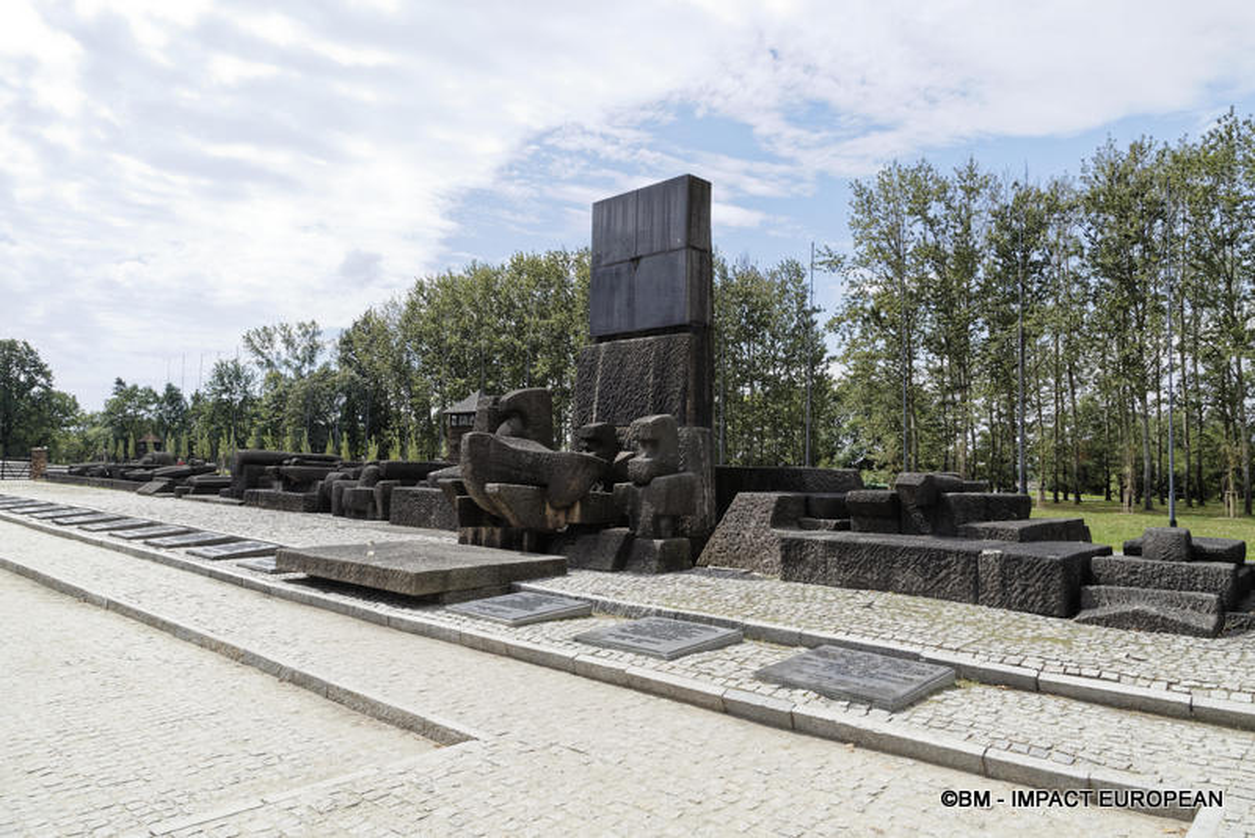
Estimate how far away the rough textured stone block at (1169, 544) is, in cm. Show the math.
Edges: (1140, 544), (1191, 544)
Real size ≈ 39.4 cm
Apparent size = 1191 - 1140 = 51 px
Focal length ≈ 780 px
Depth = focal length × real size / apparent size = 780 × 39.4 / 51 = 602.6 cm
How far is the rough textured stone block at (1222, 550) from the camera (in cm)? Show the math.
Edges: (1193, 547), (1246, 553)
Real size ≈ 41.1 cm
Apparent size = √((1246 - 1193)² + (553 - 547)²) = 53 px
Depth = focal length × real size / apparent size = 780 × 41.1 / 53 = 604.9 cm
